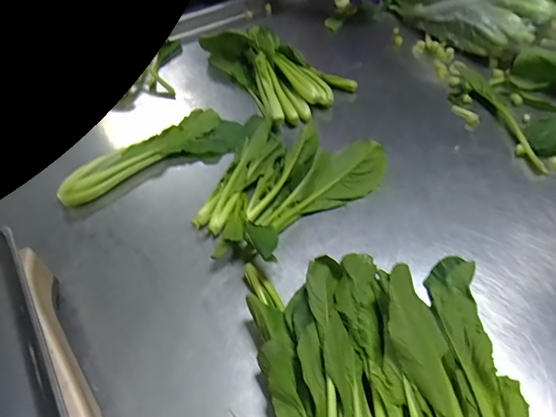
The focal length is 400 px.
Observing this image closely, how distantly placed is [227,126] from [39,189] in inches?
12.42

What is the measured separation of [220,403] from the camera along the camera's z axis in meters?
0.405

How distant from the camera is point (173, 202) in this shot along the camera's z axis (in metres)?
0.590

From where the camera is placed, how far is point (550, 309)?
1.495 feet

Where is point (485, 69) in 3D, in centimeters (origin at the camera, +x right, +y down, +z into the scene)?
(41.1, -27.6, 79.4)

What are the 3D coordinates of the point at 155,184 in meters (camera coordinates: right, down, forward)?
(-0.189, -0.037, 0.616)

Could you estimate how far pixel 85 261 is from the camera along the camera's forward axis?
0.518 metres

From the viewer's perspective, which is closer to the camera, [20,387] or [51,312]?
[20,387]

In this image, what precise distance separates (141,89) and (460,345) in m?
0.739

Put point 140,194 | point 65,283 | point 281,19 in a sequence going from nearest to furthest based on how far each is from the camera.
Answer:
1. point 65,283
2. point 140,194
3. point 281,19

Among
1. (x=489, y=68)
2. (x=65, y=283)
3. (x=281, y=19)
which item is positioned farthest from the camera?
(x=281, y=19)

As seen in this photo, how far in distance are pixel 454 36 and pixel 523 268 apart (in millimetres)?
574

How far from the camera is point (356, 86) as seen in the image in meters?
0.755

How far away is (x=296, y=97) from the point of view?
71.2 centimetres

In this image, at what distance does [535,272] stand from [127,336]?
492 mm

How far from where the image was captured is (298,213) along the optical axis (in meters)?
0.556

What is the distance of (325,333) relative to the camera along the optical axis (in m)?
0.384

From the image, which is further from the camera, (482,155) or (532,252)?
(482,155)

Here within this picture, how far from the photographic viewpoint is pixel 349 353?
15.31 inches

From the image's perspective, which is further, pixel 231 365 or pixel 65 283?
pixel 65 283

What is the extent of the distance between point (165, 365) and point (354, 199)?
32.9cm

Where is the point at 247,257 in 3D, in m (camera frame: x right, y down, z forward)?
(-0.040, 0.063, 0.524)

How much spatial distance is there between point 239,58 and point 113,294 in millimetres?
551
